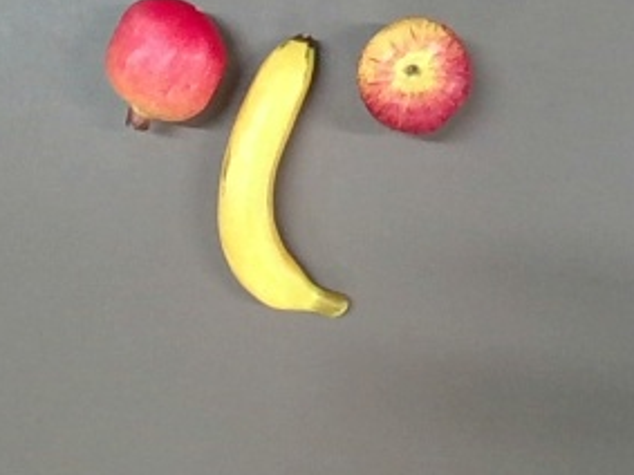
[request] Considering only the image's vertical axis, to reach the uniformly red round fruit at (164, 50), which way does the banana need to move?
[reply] up
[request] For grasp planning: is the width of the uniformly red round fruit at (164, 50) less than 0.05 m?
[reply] no
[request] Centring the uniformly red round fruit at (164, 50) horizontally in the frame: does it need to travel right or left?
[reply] right
